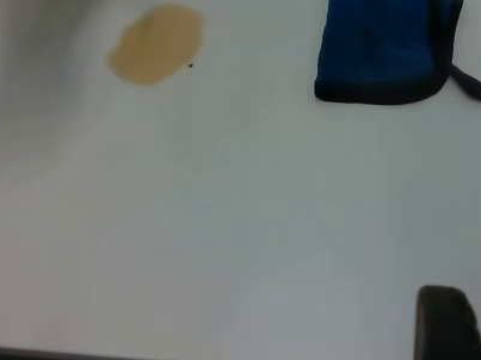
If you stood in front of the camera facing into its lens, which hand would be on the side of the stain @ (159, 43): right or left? right
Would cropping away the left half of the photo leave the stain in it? no
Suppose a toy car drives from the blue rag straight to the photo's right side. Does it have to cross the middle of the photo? no
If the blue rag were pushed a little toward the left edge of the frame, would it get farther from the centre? no
